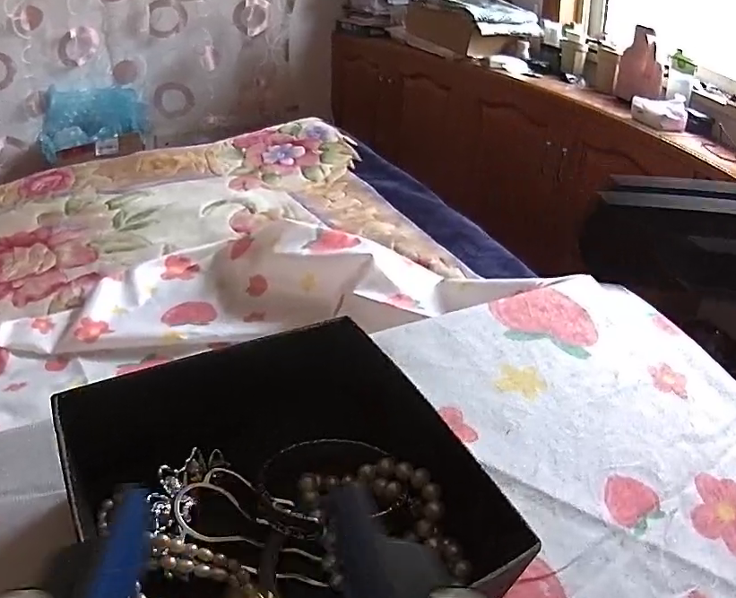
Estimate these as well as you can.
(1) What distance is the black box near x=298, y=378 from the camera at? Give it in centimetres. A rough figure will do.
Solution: 23 centimetres
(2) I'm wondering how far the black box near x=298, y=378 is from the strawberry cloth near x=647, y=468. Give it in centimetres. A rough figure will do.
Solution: 19 centimetres
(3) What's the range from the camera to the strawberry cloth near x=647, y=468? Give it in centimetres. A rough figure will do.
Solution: 26 centimetres
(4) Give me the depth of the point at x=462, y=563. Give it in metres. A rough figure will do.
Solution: 0.18 metres
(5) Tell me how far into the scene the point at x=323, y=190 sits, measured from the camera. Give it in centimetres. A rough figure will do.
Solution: 119 centimetres
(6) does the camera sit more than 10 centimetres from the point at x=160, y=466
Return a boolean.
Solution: true
